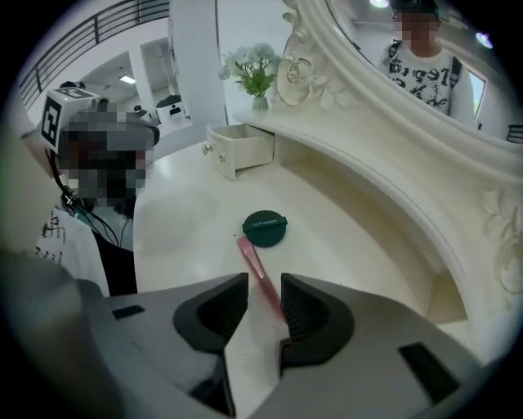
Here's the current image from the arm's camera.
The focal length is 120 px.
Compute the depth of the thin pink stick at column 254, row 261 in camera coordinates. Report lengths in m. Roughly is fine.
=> approximately 0.13 m
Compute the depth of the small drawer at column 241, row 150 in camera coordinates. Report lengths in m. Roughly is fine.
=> approximately 0.21 m
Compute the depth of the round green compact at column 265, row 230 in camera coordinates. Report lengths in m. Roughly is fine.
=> approximately 0.15 m
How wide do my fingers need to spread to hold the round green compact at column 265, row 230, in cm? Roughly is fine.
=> approximately 5 cm
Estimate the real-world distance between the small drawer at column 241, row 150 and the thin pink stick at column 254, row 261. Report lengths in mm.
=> approximately 185 mm
